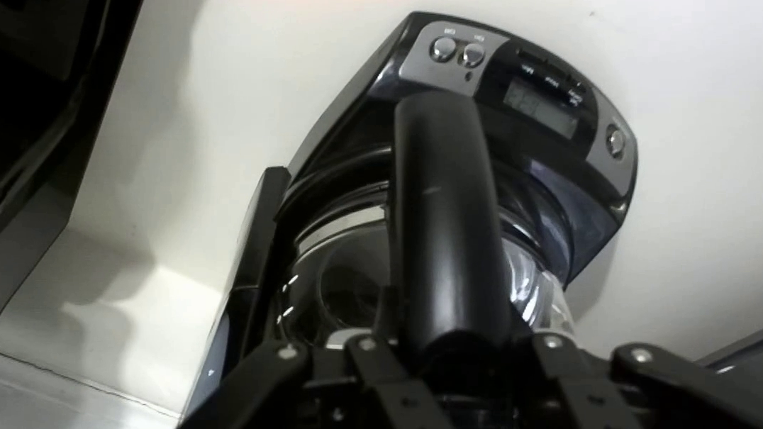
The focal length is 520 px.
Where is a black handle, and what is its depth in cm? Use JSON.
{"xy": [444, 225], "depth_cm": 14.3}
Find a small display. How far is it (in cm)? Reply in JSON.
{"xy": [522, 98], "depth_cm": 23.2}
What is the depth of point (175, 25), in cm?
25.7
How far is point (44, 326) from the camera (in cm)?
31.2
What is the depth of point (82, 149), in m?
0.305
